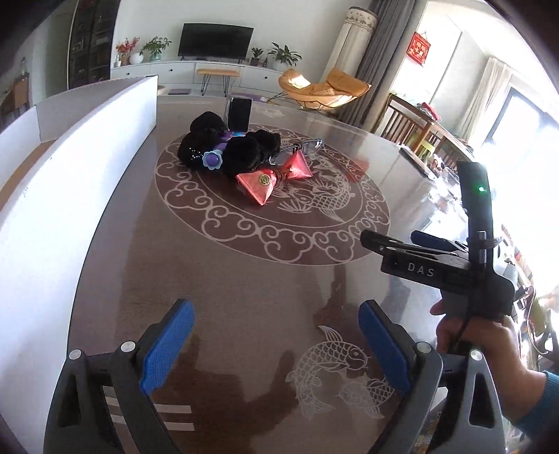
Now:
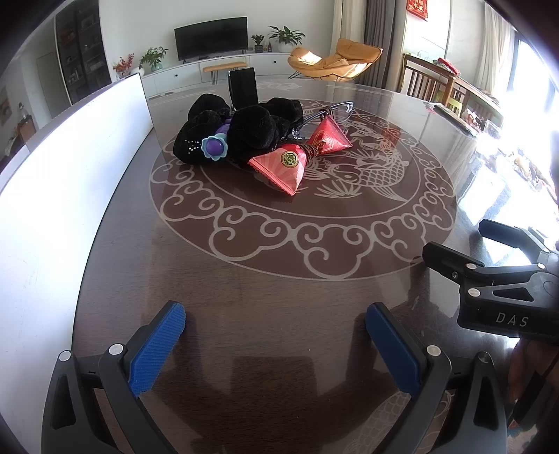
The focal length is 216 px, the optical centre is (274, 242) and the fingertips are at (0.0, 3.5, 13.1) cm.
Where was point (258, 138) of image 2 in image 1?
[246, 161]
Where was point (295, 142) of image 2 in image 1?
[269, 167]
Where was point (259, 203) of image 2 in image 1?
[237, 206]
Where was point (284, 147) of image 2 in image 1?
[261, 170]
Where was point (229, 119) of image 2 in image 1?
[225, 139]
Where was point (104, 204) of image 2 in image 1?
[114, 185]
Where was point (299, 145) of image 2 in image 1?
[273, 170]
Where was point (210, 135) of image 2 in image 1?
[211, 150]
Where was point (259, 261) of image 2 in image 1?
[235, 243]
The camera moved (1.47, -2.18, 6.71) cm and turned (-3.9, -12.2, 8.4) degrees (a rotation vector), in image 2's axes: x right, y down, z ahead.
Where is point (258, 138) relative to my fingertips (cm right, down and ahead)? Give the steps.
In image 1: (246, 161)
Lens distortion: too large to triangulate
Depth ~ 15.9 cm
Right of the camera ~ -1.3 cm
Down from the camera ~ -8.3 cm
Offset = (right, down, depth) - fingertips = (-1.3, -8.3, 15.9) - (0.0, 3.5, 13.1) = (-1.3, -11.8, 2.8) cm
Between the fingers? no
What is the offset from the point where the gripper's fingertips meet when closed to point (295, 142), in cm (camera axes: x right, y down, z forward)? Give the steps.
In image 1: (269, 167)
Lens distortion: small
Corrected for the turn = (269, 167) rotated by (3.9, 12.2, -8.4) degrees = (303, 147)
Shift in x = 303 - 295 = 8 px, too small to triangulate
Depth ~ 17.6 cm
Right of the camera ~ 1.8 cm
Down from the camera ~ -8.8 cm
Offset = (right, down, depth) - fingertips = (1.8, -8.8, 17.6) - (0.0, 3.5, 13.1) = (1.8, -12.3, 4.5) cm
Between the fingers? no
